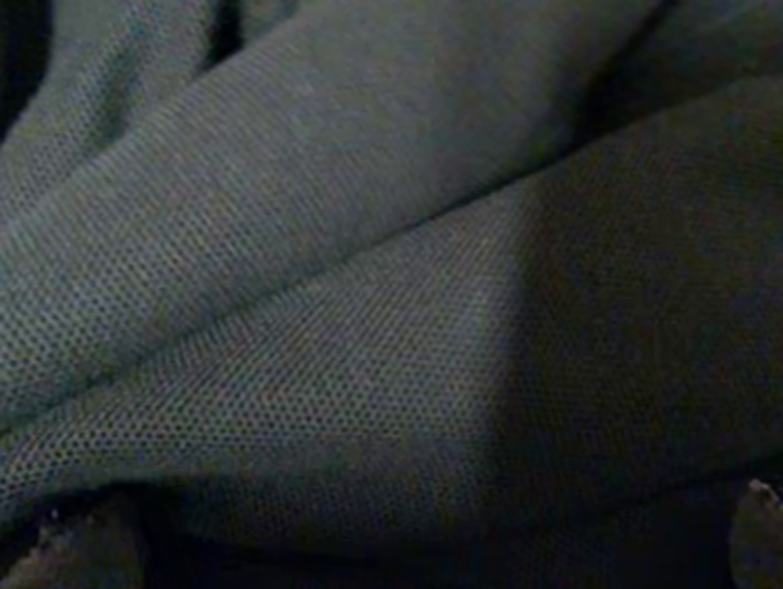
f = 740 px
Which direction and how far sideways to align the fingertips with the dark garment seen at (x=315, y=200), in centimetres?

About 1.5 cm left.

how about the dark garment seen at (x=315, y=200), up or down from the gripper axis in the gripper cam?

Up, in the image.

